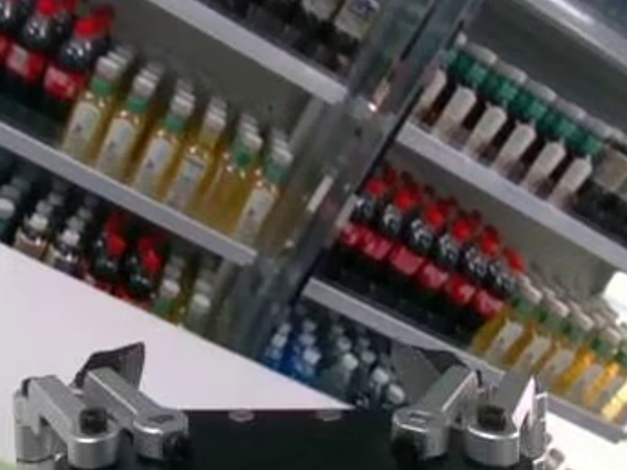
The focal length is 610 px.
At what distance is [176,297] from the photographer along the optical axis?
1204 mm

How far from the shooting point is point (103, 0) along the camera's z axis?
1.264 metres

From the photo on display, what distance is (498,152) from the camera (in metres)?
1.261

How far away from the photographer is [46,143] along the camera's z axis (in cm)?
104.8

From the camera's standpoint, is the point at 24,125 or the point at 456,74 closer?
the point at 24,125

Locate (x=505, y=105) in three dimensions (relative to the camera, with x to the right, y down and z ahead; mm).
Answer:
(371, -256, 1230)

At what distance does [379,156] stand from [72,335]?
0.652 metres

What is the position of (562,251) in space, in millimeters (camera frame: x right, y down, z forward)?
(656, 41, 1709)

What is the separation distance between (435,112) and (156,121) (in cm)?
54.4

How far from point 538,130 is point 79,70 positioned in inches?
35.52

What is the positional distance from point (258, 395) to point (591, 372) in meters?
1.052

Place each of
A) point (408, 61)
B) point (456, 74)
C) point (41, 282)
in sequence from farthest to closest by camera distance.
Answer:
point (456, 74) > point (408, 61) > point (41, 282)

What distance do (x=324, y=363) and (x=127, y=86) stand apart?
0.717 metres

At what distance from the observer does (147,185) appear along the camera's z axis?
1110 mm

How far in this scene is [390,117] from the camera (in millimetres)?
1023

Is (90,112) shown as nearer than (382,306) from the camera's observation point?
Yes

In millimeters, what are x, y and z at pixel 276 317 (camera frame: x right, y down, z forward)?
(-72, 153, 1140)

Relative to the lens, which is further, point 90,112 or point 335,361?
point 335,361

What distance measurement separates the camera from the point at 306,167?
113.5 cm

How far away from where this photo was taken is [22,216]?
45.58 inches

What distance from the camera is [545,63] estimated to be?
4.916ft

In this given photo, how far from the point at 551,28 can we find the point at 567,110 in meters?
0.169

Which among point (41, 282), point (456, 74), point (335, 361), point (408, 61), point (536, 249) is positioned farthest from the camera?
point (536, 249)
